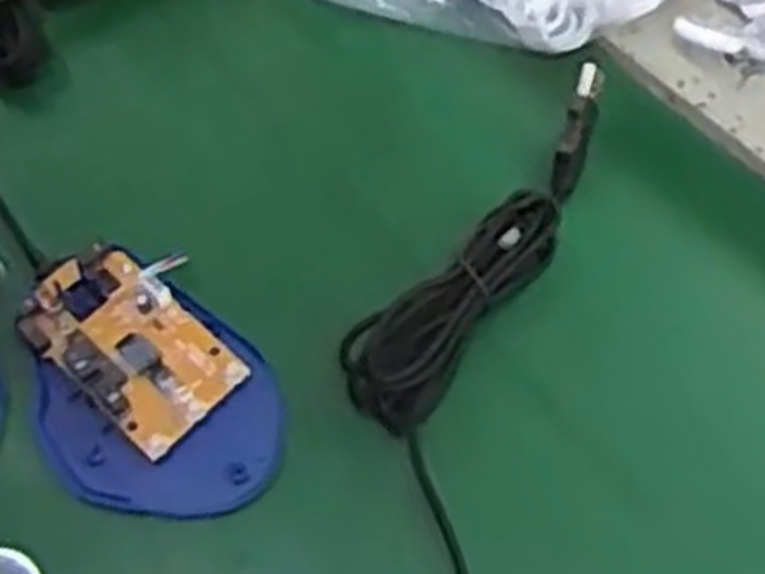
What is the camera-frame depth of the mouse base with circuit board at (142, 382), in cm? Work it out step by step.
Edge pixels: (127, 250), (127, 513)
Physical span across the line of sight ≈ 9.0 cm
Span in pixels = 513 - 250 = 263 px
Focal length ≈ 1230 px
Depth = focal length · physical span / span in pixels = 1230 · 9.0 / 263 = 42.1 cm
